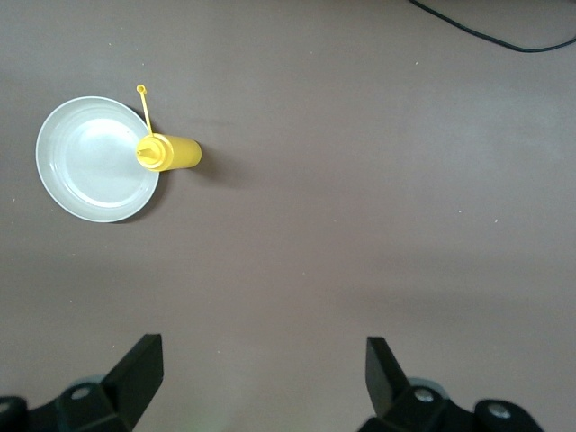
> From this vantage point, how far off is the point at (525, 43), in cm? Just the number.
53.8
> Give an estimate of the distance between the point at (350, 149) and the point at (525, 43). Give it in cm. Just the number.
31.4
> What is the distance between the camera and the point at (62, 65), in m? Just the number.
0.551
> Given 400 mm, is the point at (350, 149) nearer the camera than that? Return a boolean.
False
